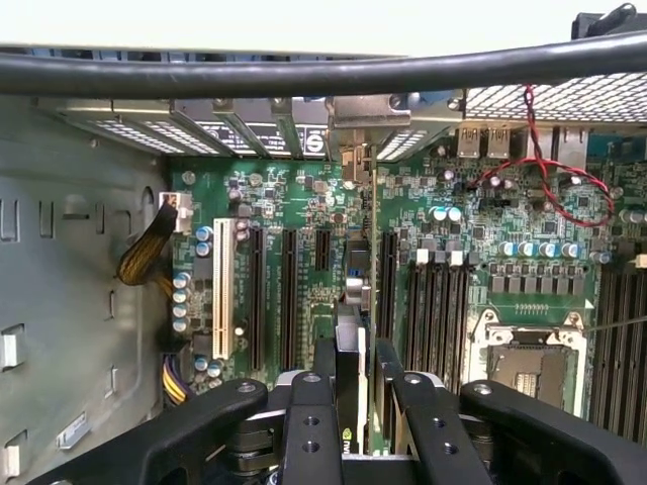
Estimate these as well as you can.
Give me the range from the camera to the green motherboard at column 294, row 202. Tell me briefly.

The green motherboard at column 294, row 202 sits about 25.0 centimeters away.

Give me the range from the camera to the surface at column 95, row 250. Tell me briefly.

The surface at column 95, row 250 sits about 18.1 centimeters away.

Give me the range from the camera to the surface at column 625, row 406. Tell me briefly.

The surface at column 625, row 406 sits about 25.9 centimeters away.

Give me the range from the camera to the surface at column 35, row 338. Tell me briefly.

The surface at column 35, row 338 sits about 14.3 centimeters away.

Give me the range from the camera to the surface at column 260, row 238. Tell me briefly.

The surface at column 260, row 238 sits about 24.2 centimeters away.

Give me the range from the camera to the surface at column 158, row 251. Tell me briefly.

The surface at column 158, row 251 sits about 18.6 centimeters away.

